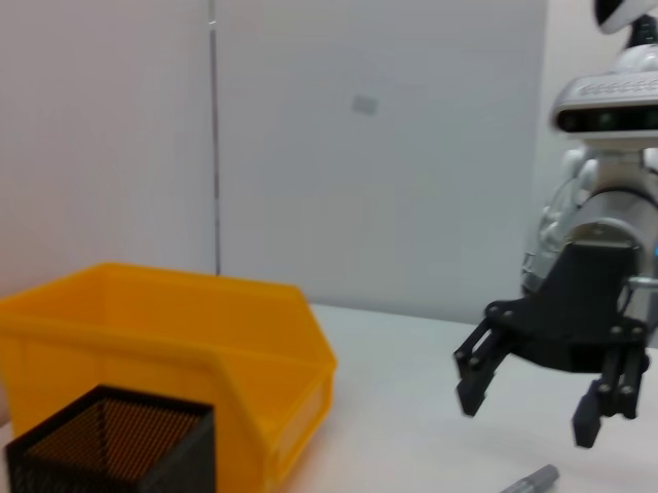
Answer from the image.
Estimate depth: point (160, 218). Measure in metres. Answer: 0.722 m.
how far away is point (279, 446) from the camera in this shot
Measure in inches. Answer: 15.5 in.
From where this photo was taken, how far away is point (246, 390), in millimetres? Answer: 518 mm.
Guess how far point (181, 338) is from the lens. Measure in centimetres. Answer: 53.2 cm.
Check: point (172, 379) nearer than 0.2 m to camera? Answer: No.
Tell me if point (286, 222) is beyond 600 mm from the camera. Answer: Yes.
